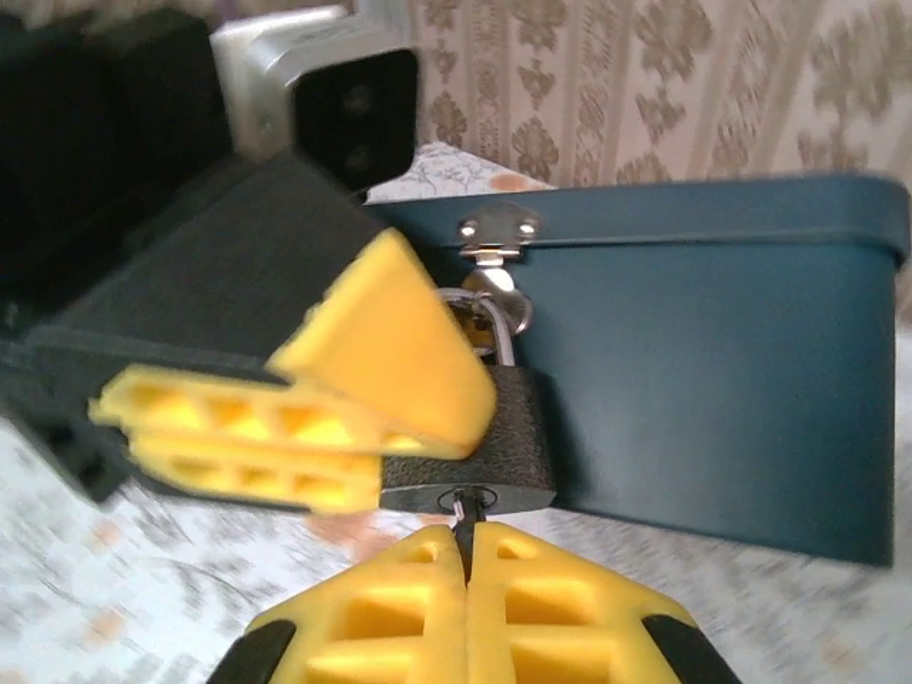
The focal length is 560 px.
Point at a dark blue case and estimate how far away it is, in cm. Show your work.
Pixel: (710, 341)
Edge pixels: (624, 518), (642, 187)
Apparent size = sqrt((642 - 624)^2 + (518 - 187)^2) = 331 px
Actual size ≈ 7.2 cm
Distance from the camera = focal length * actual size / apparent size = 560 * 7.2 / 331 = 12.2 cm
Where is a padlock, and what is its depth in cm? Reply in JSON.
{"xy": [508, 469], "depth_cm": 10.0}
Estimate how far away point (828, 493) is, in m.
0.099
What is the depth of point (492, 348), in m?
0.126
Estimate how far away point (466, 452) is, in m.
0.099
